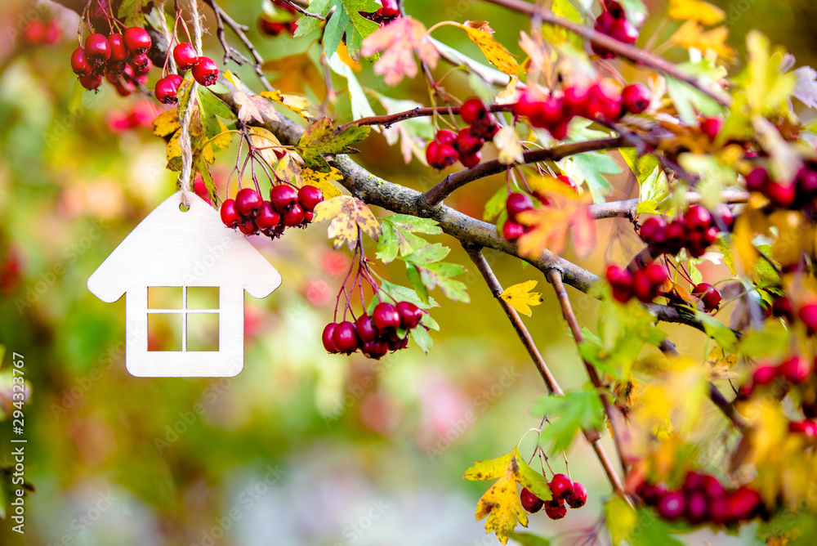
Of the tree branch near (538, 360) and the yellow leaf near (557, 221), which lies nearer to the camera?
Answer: the yellow leaf
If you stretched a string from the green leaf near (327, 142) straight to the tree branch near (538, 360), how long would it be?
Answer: 4.9 in
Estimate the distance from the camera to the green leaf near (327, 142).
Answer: 11.0 in
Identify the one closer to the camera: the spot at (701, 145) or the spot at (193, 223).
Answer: the spot at (701, 145)
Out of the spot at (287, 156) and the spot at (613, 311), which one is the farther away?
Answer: the spot at (287, 156)
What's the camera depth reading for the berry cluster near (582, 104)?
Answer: 8.4 in
